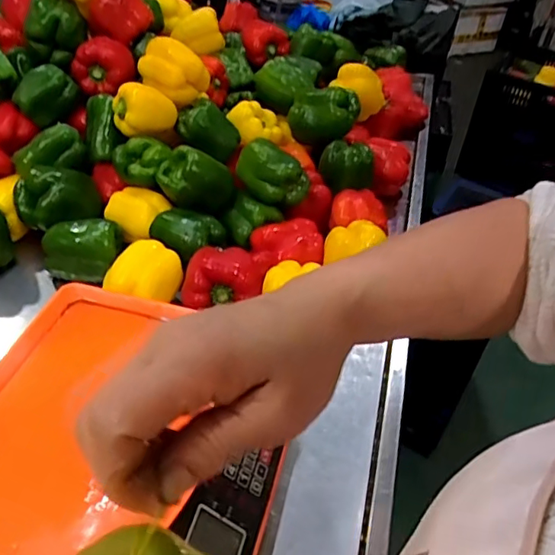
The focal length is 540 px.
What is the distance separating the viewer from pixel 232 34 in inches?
45.19

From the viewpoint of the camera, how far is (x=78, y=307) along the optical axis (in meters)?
0.573

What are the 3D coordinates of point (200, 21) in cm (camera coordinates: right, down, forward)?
(-14.4, -47.6, 100.4)

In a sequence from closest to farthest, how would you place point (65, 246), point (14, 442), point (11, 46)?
point (14, 442), point (65, 246), point (11, 46)

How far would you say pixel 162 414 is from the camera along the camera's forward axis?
0.645 feet

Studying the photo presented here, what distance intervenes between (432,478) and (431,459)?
0.050m

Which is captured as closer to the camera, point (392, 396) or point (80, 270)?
point (392, 396)

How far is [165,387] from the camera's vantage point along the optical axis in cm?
20.0

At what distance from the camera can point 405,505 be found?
142.3 centimetres

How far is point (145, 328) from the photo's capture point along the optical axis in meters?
0.566

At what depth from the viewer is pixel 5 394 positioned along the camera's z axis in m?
0.505

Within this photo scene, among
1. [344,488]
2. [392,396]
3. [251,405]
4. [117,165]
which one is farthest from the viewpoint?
[117,165]

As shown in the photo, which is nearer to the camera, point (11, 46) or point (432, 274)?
point (432, 274)

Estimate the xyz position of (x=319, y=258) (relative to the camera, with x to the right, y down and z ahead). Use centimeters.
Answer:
(5.9, -2.7, 75.6)

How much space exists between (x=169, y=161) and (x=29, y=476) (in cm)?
46.7

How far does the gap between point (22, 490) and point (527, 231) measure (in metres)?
0.428

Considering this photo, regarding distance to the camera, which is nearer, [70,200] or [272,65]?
[70,200]

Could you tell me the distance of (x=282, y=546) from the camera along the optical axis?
20.64 inches

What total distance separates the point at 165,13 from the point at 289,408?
107.2 centimetres

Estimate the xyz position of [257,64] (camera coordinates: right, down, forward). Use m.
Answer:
(-0.039, -0.411, 1.042)

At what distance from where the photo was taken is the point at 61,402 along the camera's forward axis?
50.9cm

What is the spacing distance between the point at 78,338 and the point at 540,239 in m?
0.437

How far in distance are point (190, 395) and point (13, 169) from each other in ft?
2.467
